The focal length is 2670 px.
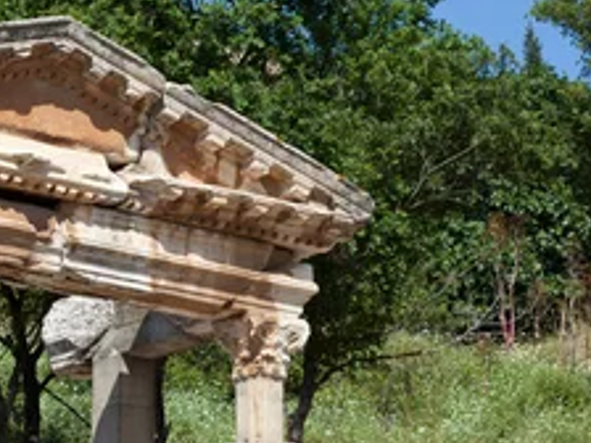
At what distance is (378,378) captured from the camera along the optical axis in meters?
35.5

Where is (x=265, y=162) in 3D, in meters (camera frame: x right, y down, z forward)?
(-0.20, -0.40, 17.99)

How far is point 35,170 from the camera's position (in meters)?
16.8

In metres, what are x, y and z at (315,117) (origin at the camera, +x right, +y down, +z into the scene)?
(0.21, -1.10, 28.28)

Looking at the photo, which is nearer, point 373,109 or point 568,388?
point 373,109

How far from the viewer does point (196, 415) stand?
33.5 m

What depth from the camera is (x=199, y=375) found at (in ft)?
116

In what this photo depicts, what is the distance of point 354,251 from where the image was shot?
27552 millimetres

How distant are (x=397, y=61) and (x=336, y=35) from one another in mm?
1320

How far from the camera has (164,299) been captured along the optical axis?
17582 millimetres

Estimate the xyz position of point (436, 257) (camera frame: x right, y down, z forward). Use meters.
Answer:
(1.62, 0.41, 30.72)

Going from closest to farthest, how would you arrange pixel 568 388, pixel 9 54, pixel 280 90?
pixel 9 54 → pixel 280 90 → pixel 568 388

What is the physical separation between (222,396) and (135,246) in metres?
18.3

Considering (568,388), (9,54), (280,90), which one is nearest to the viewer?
(9,54)

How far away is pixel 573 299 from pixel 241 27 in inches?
423

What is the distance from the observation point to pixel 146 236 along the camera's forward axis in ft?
57.3

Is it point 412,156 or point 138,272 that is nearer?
point 138,272

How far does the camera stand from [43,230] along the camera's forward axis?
17.0 m

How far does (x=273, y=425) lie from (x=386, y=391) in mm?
17361

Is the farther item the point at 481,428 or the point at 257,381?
the point at 481,428

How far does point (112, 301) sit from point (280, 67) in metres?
11.5

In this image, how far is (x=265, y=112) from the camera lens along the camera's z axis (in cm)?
2785

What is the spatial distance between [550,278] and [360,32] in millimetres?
10909
